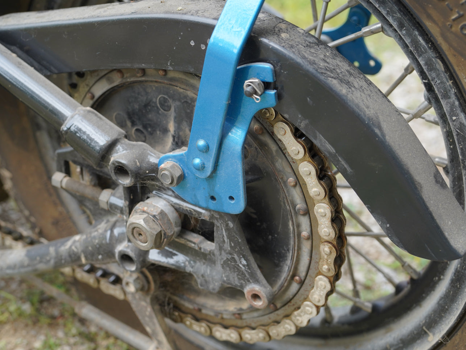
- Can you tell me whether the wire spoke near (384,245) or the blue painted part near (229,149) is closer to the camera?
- The blue painted part.
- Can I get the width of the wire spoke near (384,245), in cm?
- 0.4 cm.
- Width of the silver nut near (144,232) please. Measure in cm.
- 3.1 cm.
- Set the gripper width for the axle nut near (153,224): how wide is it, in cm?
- 3.7 cm.
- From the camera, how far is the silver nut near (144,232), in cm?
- 55.6 cm.
